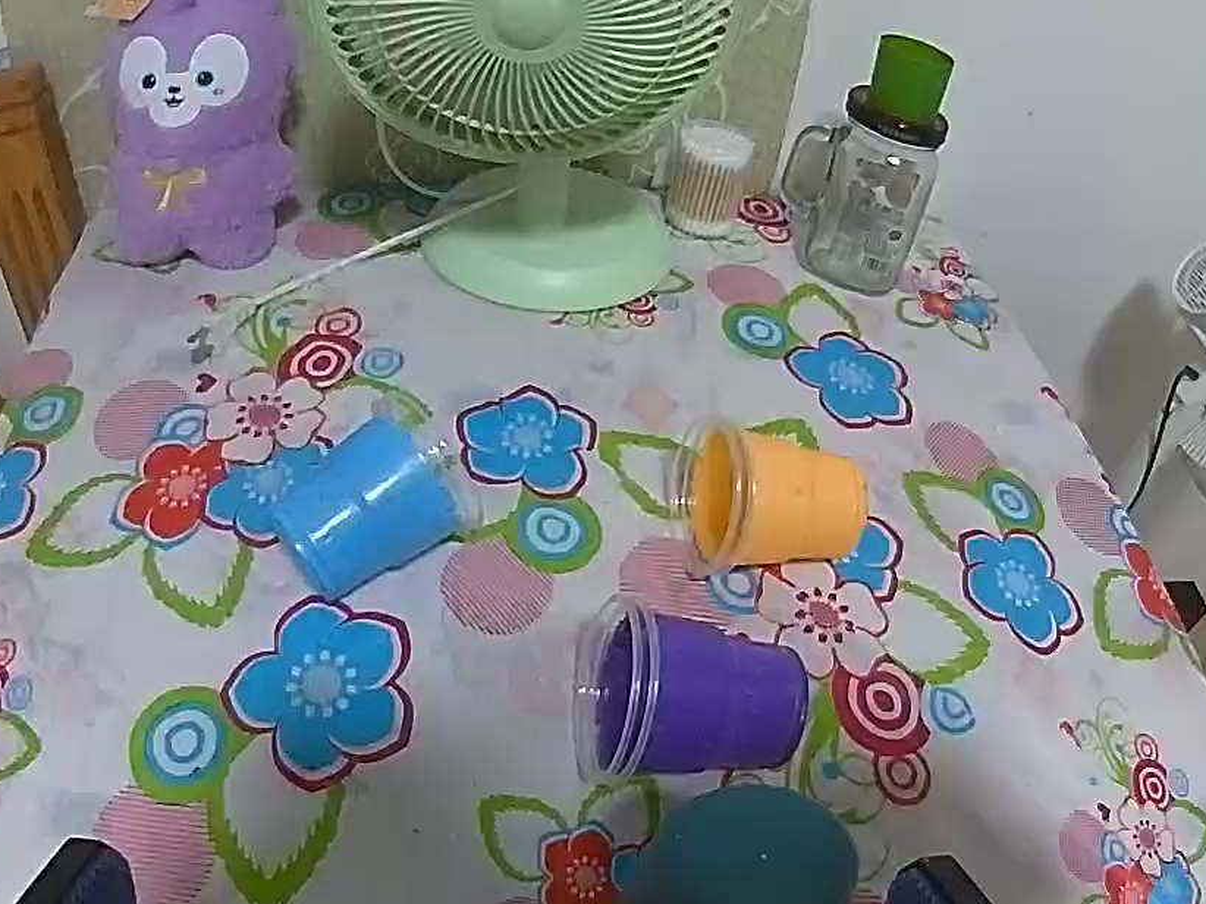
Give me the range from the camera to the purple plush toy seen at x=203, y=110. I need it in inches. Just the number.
19.6
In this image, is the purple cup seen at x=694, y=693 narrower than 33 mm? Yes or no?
no
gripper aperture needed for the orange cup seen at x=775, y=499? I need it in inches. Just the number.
2.4
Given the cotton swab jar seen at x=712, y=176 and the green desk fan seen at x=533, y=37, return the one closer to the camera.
green desk fan
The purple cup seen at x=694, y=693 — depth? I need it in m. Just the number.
0.330
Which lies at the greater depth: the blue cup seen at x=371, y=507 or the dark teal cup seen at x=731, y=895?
blue cup
